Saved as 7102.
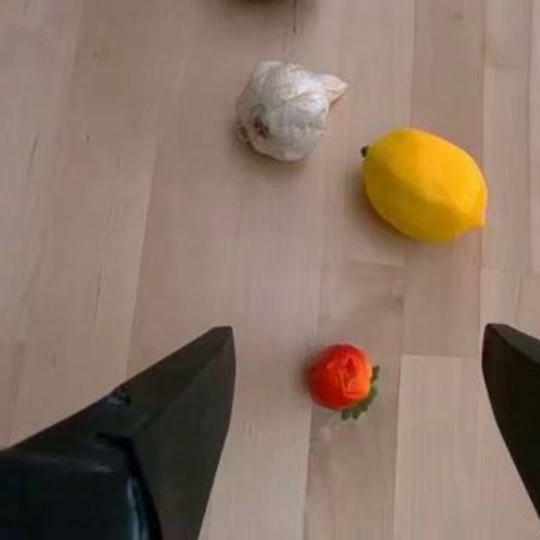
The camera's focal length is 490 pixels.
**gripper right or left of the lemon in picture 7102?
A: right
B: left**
B

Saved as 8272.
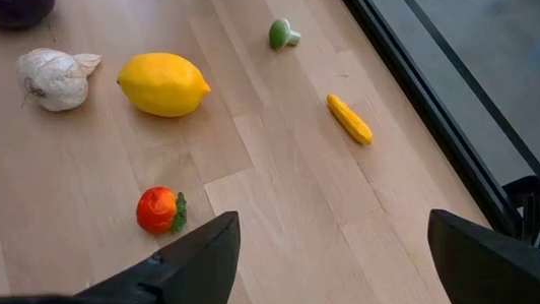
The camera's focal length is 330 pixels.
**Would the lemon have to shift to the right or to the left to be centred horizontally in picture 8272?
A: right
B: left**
A

